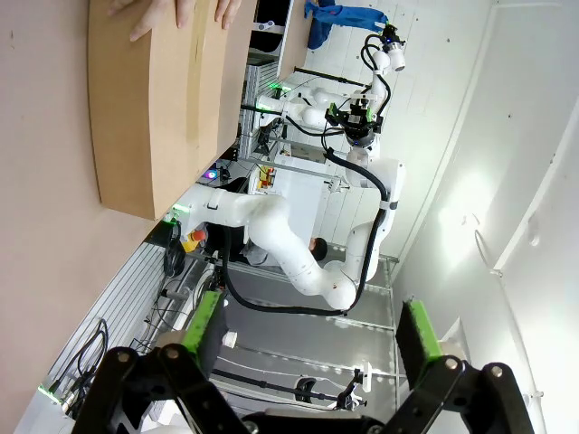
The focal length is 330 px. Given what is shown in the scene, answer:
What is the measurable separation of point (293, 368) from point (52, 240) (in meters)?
2.875

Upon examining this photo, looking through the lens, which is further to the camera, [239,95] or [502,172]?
[502,172]

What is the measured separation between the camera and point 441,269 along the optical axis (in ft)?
10.296

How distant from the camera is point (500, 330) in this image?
6.381 feet

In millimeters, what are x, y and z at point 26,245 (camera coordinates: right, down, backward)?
(-316, 29, -304)

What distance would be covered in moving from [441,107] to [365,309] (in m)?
2.472

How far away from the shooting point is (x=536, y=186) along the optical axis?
6.143 ft

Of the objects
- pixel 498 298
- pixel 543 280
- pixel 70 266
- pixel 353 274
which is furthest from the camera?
pixel 498 298

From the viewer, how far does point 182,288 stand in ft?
4.211

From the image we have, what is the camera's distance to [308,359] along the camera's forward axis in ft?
9.743

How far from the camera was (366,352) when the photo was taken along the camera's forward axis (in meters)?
3.197

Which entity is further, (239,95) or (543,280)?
(543,280)

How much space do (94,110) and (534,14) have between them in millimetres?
3312

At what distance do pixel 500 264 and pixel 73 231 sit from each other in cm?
259.4

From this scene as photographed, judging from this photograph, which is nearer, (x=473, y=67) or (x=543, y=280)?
(x=543, y=280)

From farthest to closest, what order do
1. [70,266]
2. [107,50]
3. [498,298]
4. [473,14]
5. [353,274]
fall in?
[473,14], [498,298], [353,274], [70,266], [107,50]

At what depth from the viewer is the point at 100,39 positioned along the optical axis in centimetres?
30.6

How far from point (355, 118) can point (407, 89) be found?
106.45 inches

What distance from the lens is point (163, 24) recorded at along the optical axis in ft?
1.029

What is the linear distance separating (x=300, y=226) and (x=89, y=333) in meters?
1.802

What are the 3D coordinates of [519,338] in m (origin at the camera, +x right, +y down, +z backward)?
(1.525, 0.775, -1.699)

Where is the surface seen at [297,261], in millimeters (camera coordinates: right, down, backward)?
(24, 124, -1012)

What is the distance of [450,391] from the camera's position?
0.254 ft
